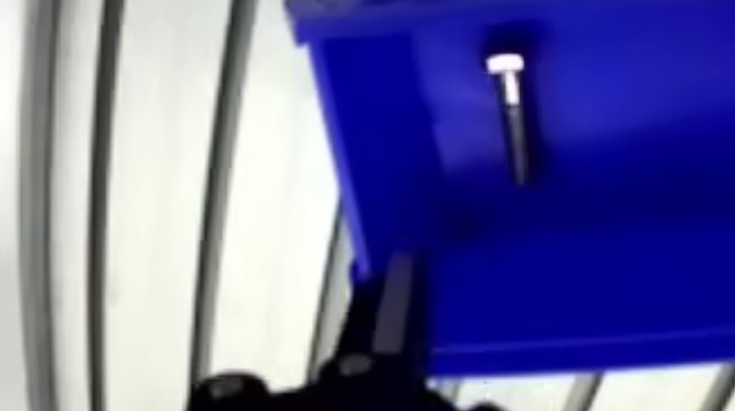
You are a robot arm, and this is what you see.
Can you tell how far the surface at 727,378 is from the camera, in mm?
302 mm
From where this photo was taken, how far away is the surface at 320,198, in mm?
303 mm
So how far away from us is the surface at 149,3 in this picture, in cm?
28.7 cm
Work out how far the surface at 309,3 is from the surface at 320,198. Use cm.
9.2 cm
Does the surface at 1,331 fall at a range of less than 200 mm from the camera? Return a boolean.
false
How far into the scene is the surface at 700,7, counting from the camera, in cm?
24.0 cm
